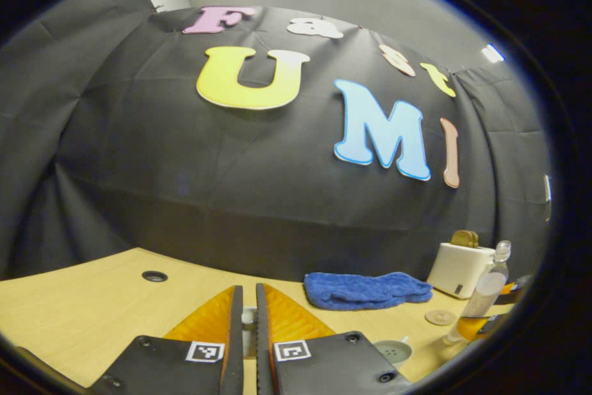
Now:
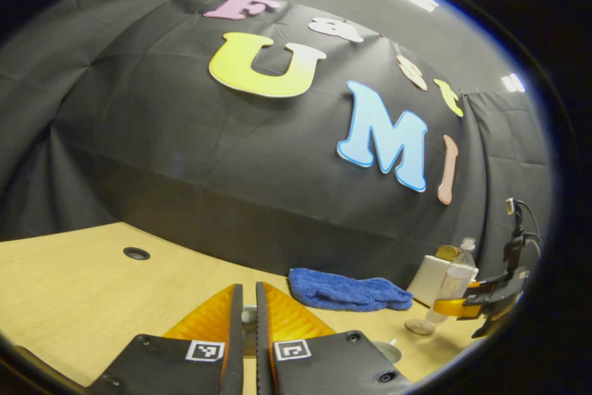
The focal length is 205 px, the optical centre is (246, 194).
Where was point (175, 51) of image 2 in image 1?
[161, 75]
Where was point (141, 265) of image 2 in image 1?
[160, 287]
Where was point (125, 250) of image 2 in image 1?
[143, 274]
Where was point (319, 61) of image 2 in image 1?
[303, 64]
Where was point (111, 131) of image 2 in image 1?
[113, 161]
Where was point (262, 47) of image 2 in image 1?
[245, 58]
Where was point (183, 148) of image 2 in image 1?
[185, 171]
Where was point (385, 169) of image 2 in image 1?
[386, 164]
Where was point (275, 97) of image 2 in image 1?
[265, 109]
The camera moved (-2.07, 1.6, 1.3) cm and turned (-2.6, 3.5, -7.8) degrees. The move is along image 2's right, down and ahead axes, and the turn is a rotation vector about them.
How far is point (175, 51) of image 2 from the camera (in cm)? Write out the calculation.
Match in image 1: (161, 75)
Lens distortion: too large to triangulate
Depth by eye ≈ 48.2 cm
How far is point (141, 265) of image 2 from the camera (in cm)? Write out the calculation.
Match in image 1: (160, 287)
Lens distortion: too large to triangulate
Depth by eye ≈ 33.7 cm
